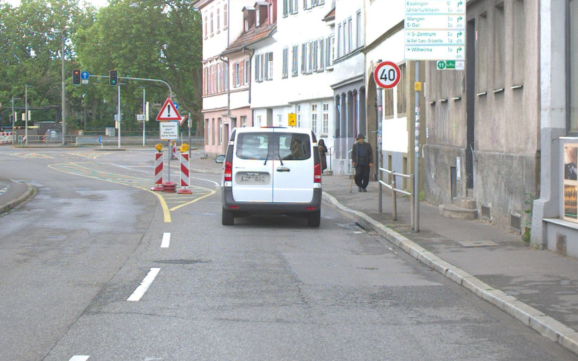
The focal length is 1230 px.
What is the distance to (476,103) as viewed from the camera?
23946mm

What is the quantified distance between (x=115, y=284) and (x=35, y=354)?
4.43 metres

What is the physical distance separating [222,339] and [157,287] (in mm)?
3393

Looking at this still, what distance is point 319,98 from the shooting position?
60.6 meters

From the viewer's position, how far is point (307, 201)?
2200 cm

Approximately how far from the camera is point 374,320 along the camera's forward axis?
11115mm

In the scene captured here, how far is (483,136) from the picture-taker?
23.0 m

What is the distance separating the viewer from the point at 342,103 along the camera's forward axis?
190ft

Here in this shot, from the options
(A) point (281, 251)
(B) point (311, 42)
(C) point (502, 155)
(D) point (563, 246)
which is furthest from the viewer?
(B) point (311, 42)

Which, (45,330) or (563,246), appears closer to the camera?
(45,330)

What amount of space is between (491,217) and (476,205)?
639 millimetres

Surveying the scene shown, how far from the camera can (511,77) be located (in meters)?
20.8

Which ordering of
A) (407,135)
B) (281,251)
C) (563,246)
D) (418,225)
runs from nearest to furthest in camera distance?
(563,246) < (281,251) < (418,225) < (407,135)

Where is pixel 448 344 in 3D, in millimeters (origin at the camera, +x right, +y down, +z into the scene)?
(1290, 1314, 9935)

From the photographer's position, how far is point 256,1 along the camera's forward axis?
78055mm

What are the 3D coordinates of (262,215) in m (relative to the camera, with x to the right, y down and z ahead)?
(-0.47, 0.62, 22.06)

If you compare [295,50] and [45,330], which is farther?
[295,50]

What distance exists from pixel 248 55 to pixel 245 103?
3.06 meters

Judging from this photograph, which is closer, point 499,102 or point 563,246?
point 563,246

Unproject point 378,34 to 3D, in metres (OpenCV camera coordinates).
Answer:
(3.05, -4.95, 41.71)

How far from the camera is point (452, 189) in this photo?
87.2 ft

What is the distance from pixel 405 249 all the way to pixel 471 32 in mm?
3787

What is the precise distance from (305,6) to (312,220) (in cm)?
4219
